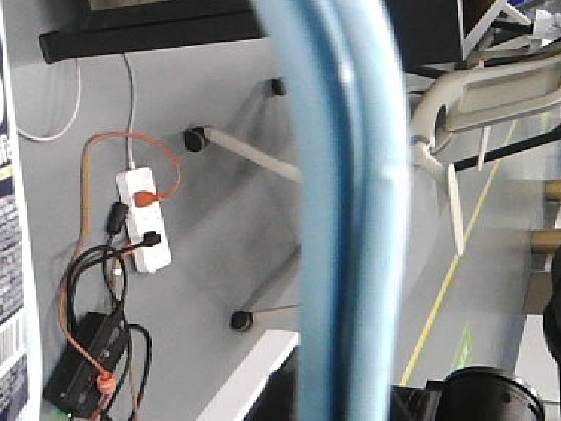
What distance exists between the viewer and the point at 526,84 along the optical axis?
1531 millimetres

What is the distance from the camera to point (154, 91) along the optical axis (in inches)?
64.57

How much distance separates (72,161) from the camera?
4.638ft

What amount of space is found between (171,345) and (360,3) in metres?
1.694

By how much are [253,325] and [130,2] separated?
100.9 cm

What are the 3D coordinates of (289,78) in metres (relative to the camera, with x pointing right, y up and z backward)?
(0.001, 0.013, -0.074)

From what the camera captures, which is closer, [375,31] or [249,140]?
[375,31]

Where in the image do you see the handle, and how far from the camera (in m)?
(329, 207), 0.075 m

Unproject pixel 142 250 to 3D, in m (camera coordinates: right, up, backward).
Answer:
(-0.289, -0.085, -1.553)

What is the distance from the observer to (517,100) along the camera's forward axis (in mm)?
1517

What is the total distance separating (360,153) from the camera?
0.241 ft

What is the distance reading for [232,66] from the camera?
1.940 meters

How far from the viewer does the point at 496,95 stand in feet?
5.115

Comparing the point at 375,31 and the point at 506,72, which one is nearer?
the point at 375,31

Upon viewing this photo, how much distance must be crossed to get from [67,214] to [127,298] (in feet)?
0.801

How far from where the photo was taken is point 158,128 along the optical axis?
65.09 inches

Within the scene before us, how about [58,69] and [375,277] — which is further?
[58,69]

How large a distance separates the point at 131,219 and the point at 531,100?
0.864m
